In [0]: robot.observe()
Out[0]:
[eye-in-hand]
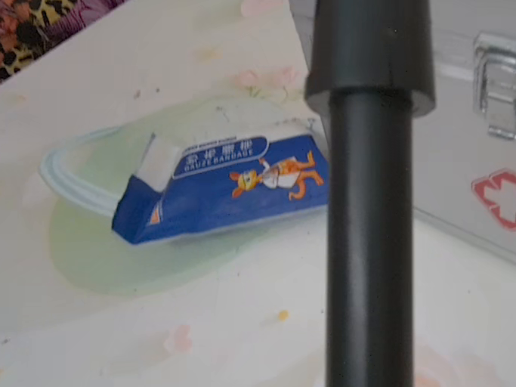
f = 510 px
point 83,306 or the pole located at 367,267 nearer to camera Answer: the pole located at 367,267
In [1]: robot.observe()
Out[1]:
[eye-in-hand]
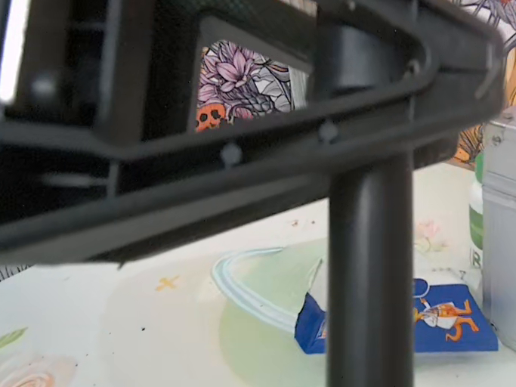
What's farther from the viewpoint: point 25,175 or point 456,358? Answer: point 456,358
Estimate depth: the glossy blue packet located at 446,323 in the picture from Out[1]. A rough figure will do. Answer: 13 inches
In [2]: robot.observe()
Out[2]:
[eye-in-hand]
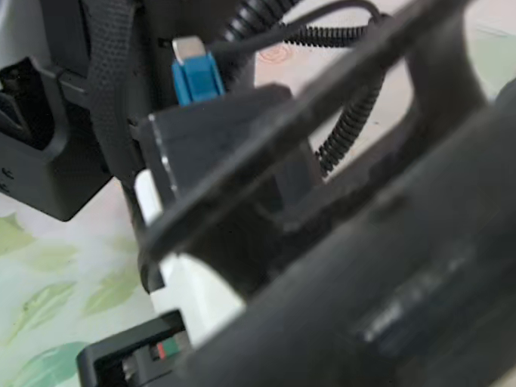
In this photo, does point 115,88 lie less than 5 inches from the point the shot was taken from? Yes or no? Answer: no
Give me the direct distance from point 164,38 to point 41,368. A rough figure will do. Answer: 7 inches
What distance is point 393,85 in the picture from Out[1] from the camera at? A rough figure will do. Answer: 3 inches
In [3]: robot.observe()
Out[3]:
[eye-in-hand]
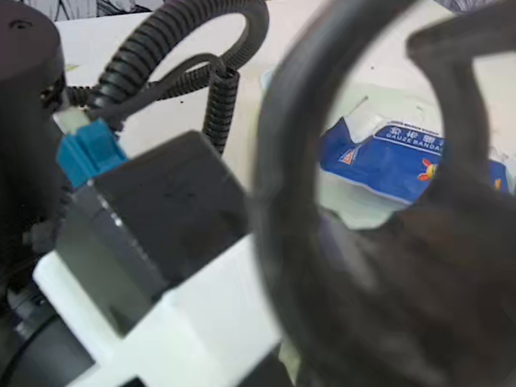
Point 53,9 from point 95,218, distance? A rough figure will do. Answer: 22 inches
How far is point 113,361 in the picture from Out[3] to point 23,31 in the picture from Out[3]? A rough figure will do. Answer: 4 inches
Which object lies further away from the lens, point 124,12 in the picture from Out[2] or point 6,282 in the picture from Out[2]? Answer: point 6,282 in the picture from Out[2]
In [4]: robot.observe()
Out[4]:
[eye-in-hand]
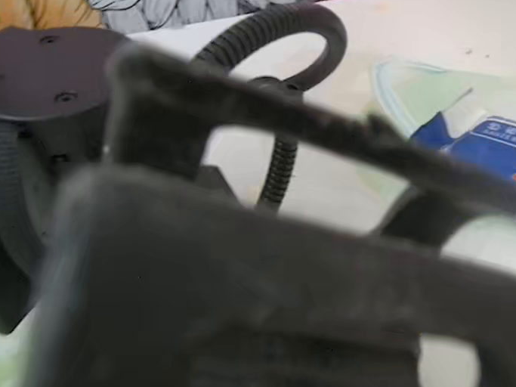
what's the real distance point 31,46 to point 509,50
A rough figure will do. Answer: 17 inches
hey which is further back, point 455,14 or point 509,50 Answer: point 455,14
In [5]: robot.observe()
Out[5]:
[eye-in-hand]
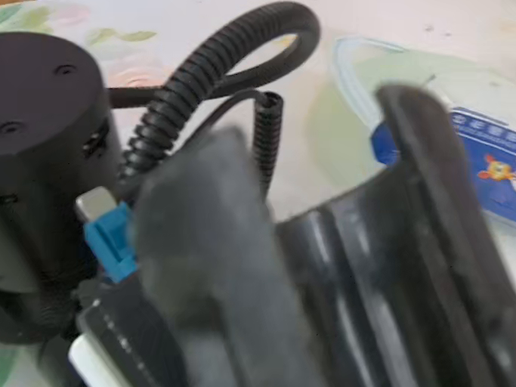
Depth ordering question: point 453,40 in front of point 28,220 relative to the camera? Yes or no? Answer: no
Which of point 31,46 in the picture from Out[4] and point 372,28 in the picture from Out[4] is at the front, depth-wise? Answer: point 31,46 in the picture from Out[4]
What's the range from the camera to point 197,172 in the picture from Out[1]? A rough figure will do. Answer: 3 inches
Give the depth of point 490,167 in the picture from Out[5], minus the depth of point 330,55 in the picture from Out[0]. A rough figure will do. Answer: 8 inches
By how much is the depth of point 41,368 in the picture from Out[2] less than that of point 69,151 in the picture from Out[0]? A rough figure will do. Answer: 7 inches
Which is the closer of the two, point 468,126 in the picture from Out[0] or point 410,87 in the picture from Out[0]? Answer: point 410,87 in the picture from Out[0]
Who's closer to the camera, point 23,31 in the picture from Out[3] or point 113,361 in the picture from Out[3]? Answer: point 113,361 in the picture from Out[3]
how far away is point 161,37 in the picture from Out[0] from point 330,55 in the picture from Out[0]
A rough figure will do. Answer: 20 inches
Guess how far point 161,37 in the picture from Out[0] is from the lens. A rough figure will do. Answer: 22 inches
